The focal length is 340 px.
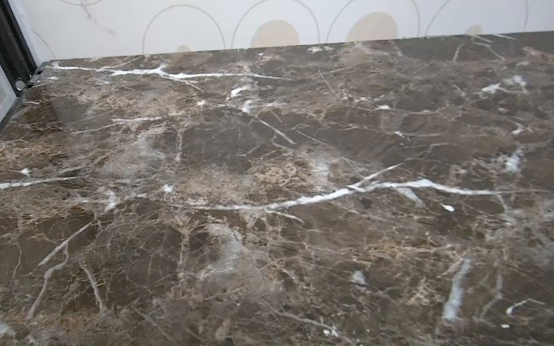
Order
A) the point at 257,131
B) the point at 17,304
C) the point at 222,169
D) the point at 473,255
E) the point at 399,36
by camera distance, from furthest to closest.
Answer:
the point at 399,36 → the point at 257,131 → the point at 222,169 → the point at 473,255 → the point at 17,304

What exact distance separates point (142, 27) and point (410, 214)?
345 millimetres

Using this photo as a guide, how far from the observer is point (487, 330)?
20.1 cm

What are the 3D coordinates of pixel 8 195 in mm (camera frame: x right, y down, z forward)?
(-209, 15, 226)

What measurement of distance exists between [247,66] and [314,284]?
23.6 centimetres

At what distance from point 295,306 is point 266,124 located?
0.155 metres

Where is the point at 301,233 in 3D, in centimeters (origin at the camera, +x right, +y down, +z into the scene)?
(1.3, 3.7, 23.0)

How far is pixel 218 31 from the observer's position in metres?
0.416

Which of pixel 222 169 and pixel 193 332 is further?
pixel 222 169

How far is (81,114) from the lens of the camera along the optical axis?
0.978 feet

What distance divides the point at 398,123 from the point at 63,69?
346mm

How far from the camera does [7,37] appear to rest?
1.137 ft

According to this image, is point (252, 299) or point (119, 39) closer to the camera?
point (252, 299)

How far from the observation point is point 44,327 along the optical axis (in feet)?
0.545

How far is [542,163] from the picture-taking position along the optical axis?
11.50 inches

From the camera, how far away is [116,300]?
18.3 centimetres

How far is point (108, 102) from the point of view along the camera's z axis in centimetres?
31.4

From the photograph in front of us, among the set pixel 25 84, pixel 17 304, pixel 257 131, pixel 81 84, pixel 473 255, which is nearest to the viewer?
pixel 17 304

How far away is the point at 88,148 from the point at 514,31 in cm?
48.4

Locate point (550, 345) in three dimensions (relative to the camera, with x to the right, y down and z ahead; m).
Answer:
(0.128, 0.080, 0.201)

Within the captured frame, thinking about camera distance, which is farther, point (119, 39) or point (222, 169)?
point (119, 39)

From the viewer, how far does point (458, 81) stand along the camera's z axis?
1.186ft

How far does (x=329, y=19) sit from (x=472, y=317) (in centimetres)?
33.0
